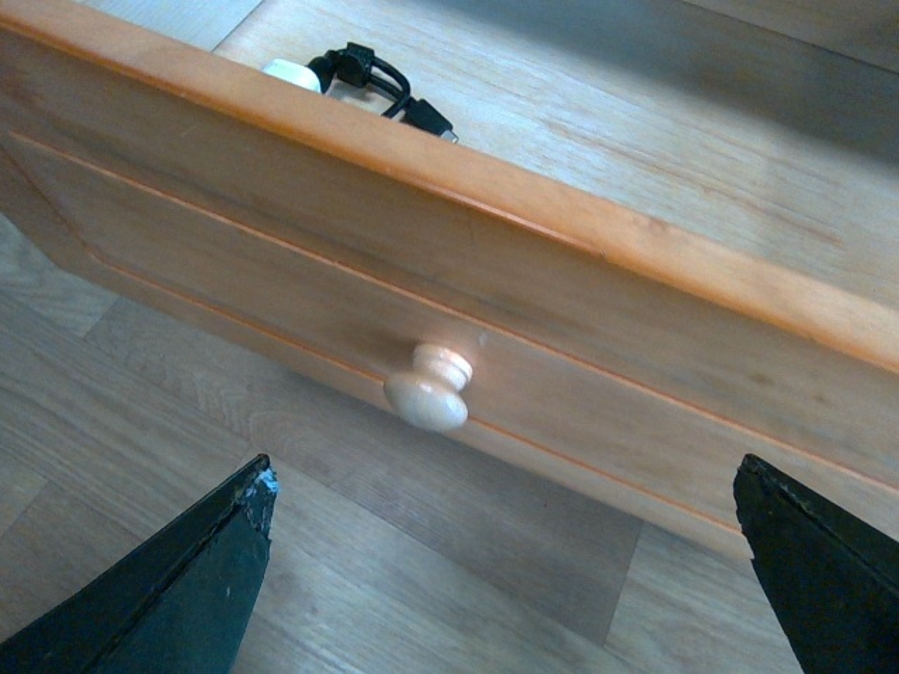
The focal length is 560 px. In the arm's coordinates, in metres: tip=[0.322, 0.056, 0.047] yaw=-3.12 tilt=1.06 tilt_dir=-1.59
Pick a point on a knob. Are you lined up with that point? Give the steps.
Knob: at (423, 393)
Going straight down, the gripper lands at: (421, 628)
Error right in the image ≈ -0.012 m
Error up in the image ≈ 0.033 m
Image right, in the arm's axes = (cos(yaw), sin(yaw)) = (cos(-3.12), sin(-3.12)) = (-1.000, -0.022)
Image up, in the arm's axes = (-sin(yaw), cos(yaw)) = (0.022, -1.000)
Move = error right × image right + error up × image up = -0.012 × (-1.000, -0.022) + 0.033 × (0.022, -1.000) = (0.013, -0.033) m
Target = tip + move = (0.322, 0.056) + (0.013, -0.033) = (0.335, 0.023) m
Length of the move = √(0.013² + (-0.033)²) = 0.035 m
Lined up (within 0.02 m)? 0.035 ≥ 0.02, so no
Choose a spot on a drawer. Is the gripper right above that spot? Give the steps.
Drawer: at (635, 448)
Going straight down, the gripper lands at: (421, 628)
Error right in the image ≈ 0.052 m
Error up in the image ≈ 0.026 m
Image right, in the arm's axes = (cos(yaw), sin(yaw)) = (cos(-3.12), sin(-3.12)) = (-1.000, -0.022)
Image up, in the arm's axes = (-sin(yaw), cos(yaw)) = (0.022, -1.000)
Move = error right × image right + error up × image up = 0.052 × (-1.000, -0.022) + 0.026 × (0.022, -1.000) = (-0.051, -0.027) m
Target = tip + move = (0.322, 0.056) + (-0.051, -0.027) = (0.271, 0.029) m
Length of the move = √((-0.051)² + (-0.027)²) = 0.058 m
Lined up (within 0.02 m)? 0.058 ≥ 0.02, so no
